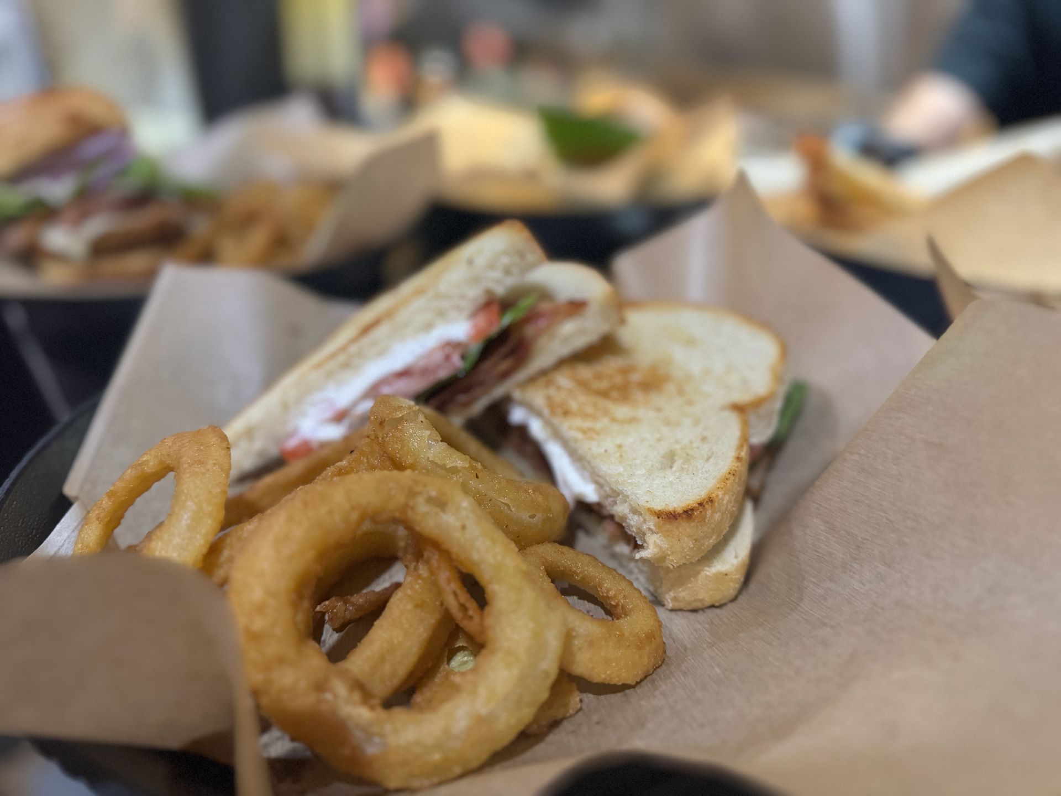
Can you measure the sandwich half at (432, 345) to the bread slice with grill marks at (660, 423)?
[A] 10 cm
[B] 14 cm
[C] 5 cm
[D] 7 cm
D
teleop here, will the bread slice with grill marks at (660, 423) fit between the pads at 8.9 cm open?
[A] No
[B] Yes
B
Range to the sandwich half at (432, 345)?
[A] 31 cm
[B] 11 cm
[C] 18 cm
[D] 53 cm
A
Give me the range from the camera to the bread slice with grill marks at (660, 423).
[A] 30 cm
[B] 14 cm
A
